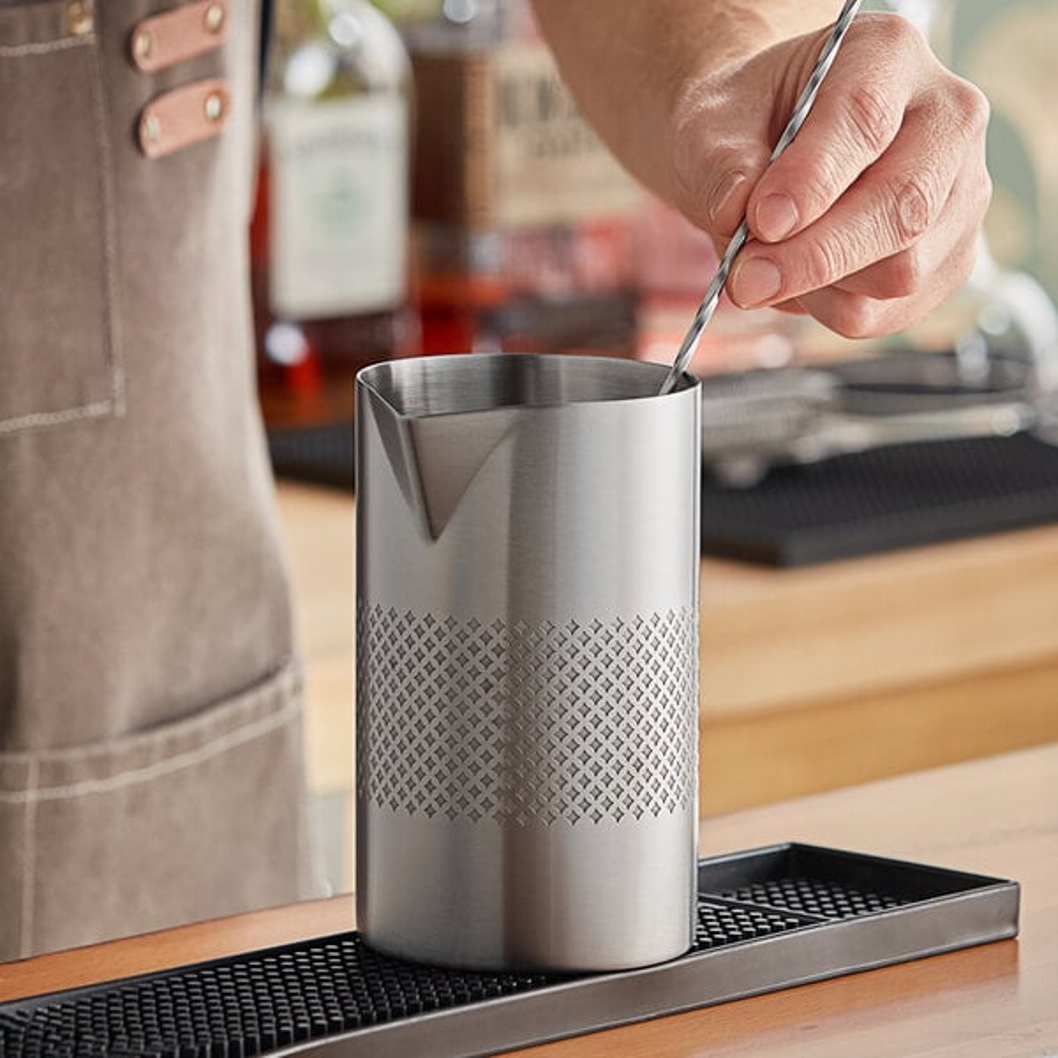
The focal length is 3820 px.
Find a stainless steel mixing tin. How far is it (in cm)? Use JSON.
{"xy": [526, 662], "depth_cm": 97.9}
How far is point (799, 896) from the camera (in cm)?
106.7
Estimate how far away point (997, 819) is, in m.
1.170
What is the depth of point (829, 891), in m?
1.070
